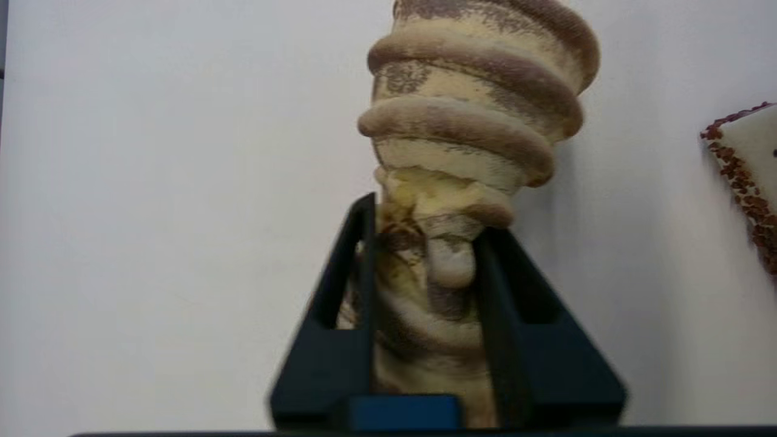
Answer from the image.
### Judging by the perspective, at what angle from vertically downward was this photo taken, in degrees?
18°

